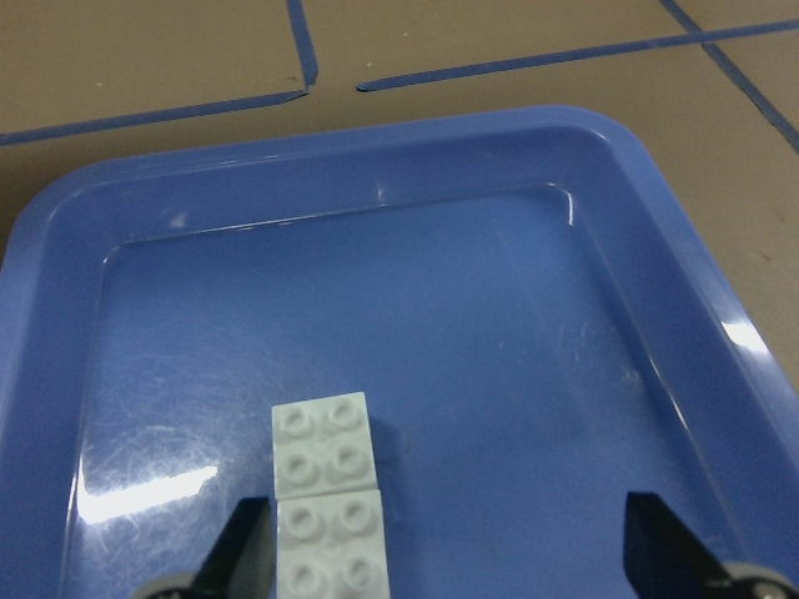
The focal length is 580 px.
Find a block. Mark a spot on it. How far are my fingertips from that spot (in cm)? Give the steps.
Where the fingertips would meet: pixel (445, 512), depth ≈ 16.0 cm
Block: pixel (322, 456), depth ≈ 18.7 cm
Ahead = object depth − fingertip depth = 18.7 − 16.0 = 2.7 cm
Right of the fingertips ≈ -3.8 cm
Down from the fingertips ≈ -0.8 cm
Straight-line distance = √(ahead² + right² + down²) = √(2.7² + (-3.8)² + (-0.8)²) = 4.7 cm
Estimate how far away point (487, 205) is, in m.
0.276
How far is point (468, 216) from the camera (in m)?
0.272
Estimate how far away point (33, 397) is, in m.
0.199
